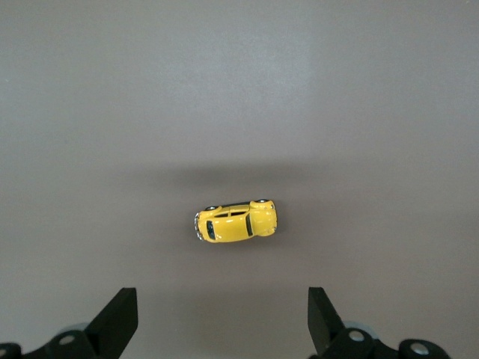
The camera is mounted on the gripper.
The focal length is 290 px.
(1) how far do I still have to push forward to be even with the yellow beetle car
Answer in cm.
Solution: 20.4 cm
